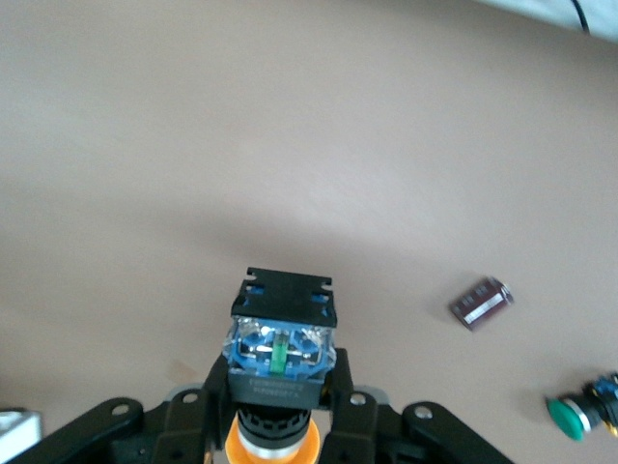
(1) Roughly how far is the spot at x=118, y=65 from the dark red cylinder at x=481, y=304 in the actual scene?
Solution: About 17.2 inches.
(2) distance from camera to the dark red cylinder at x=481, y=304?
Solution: About 14.1 inches.
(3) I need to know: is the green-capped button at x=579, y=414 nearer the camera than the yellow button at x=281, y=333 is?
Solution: No.
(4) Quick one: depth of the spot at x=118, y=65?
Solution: About 15.0 inches.
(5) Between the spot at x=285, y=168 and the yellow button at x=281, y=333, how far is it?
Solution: About 10.7 inches.
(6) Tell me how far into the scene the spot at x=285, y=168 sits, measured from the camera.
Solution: About 15.0 inches.
